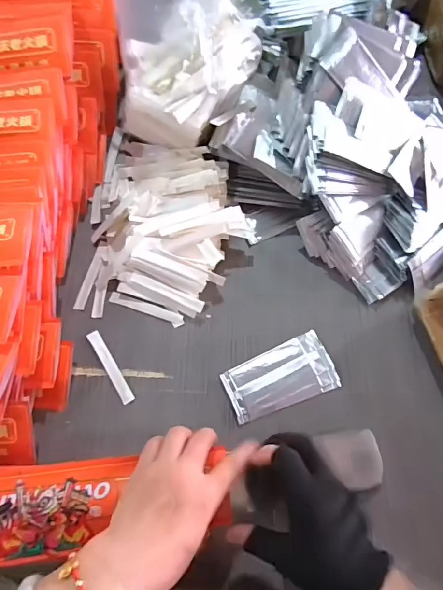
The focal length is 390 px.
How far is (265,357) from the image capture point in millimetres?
452

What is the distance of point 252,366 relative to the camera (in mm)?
447

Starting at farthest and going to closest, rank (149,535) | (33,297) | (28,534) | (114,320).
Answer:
(114,320)
(33,297)
(28,534)
(149,535)

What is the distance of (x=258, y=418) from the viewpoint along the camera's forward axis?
43.1cm

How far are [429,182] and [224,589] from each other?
19.70 inches

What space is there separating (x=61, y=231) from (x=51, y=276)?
0.062 m

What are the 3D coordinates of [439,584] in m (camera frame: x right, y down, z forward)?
(0.227, 0.299, 0.417)

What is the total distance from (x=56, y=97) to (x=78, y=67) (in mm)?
62

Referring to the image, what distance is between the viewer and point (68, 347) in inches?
17.20

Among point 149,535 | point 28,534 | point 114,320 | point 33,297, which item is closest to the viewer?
point 149,535

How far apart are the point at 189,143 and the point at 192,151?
17 millimetres

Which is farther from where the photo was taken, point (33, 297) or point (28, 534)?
point (33, 297)

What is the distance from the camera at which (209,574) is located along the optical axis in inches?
15.25

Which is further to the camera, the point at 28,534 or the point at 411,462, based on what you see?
the point at 411,462

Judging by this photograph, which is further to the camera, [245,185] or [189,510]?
[245,185]

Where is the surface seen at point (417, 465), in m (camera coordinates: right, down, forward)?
(0.213, 0.183, 0.428)

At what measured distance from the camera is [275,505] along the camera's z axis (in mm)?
351

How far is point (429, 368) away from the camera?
0.459 m

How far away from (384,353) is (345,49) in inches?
14.06

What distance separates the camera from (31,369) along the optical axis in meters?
0.392

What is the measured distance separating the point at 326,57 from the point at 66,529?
1.798 ft

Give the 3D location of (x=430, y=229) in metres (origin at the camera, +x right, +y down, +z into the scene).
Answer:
(0.260, -0.083, 0.474)

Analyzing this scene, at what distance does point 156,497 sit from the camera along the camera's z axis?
31.2 cm
